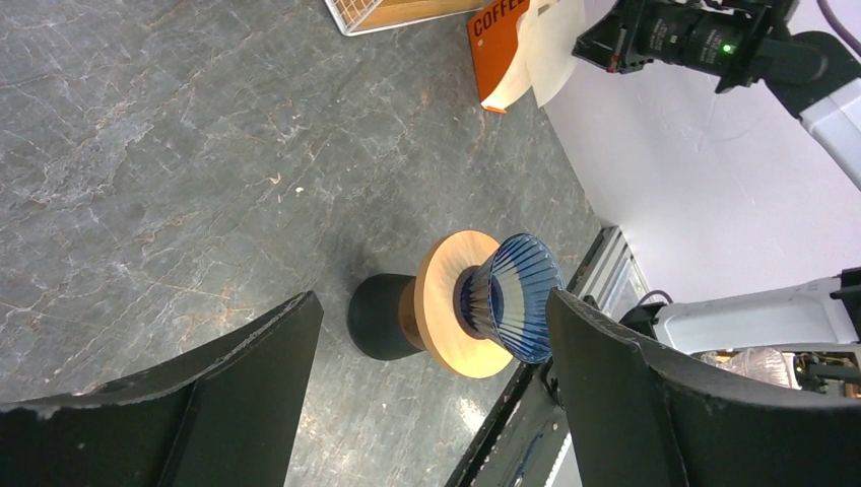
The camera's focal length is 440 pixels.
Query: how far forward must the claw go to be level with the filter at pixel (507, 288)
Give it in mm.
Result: 129 millimetres forward.
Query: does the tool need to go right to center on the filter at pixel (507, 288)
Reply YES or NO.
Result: YES
